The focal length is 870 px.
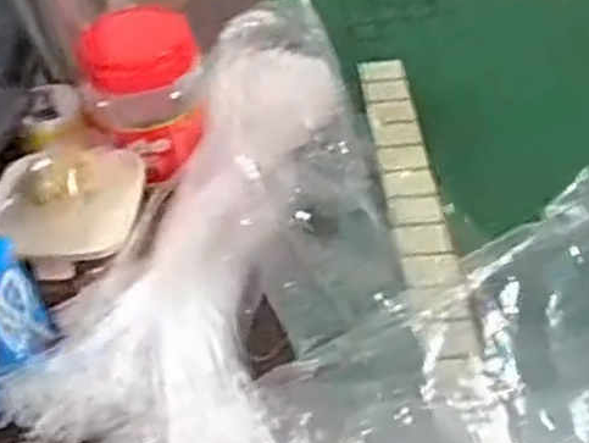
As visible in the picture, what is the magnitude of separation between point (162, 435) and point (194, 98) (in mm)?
298

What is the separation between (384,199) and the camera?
0.685m

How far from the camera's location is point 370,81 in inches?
31.05

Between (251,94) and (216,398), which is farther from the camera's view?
(251,94)

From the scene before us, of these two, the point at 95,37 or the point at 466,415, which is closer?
the point at 466,415

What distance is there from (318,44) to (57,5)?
0.245 metres

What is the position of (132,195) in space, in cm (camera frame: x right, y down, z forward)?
(-11.6, -1.8, 61.6)

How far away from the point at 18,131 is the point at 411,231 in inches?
11.98

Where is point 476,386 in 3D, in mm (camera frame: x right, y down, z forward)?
(107, 97, 526)

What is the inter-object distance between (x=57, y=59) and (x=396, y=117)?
0.946ft

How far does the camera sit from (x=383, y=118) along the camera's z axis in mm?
759

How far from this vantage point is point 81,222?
60.4cm

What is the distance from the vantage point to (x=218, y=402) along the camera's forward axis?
0.501 metres

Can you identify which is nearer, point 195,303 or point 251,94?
point 195,303

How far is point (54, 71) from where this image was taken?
69.1 cm

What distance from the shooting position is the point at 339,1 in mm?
909

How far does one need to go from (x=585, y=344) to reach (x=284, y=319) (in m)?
0.181

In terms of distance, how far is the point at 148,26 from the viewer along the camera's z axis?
0.656 metres

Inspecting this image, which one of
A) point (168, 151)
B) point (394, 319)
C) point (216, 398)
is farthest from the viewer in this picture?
point (168, 151)

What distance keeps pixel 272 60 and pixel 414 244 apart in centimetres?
21.7

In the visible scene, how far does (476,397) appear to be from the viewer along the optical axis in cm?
52.3

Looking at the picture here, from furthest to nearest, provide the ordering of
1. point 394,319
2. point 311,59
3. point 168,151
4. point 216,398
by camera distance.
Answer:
point 311,59
point 168,151
point 394,319
point 216,398

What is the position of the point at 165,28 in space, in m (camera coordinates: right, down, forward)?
(-0.099, -0.147, 0.658)
